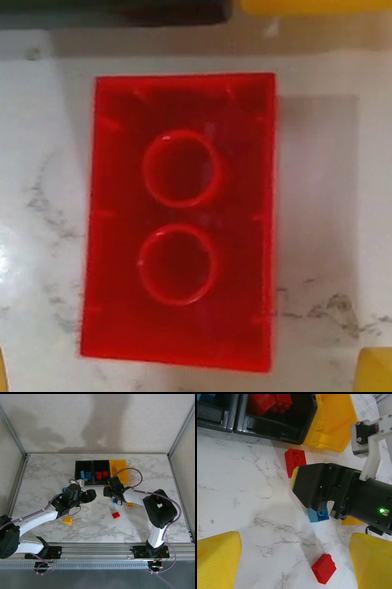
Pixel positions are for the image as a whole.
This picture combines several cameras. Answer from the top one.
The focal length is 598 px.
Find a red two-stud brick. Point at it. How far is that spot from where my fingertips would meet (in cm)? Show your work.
Where the fingertips would meet: at (180, 377), depth ~ 9.3 cm
Red two-stud brick: at (180, 218), depth ~ 10.2 cm
Ahead = object depth - fingertip depth = 10.2 - 9.3 = 0.9 cm
Right of the fingertips ~ 0.0 cm
Down from the fingertips ~ -2.4 cm
Distance = sqrt(ahead**2 + right**2 + down**2) = sqrt(0.9**2 + 0.0**2 + (-2.4)**2) = 2.6 cm
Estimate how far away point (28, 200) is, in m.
0.13
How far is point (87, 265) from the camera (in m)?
0.10
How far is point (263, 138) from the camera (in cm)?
9.7
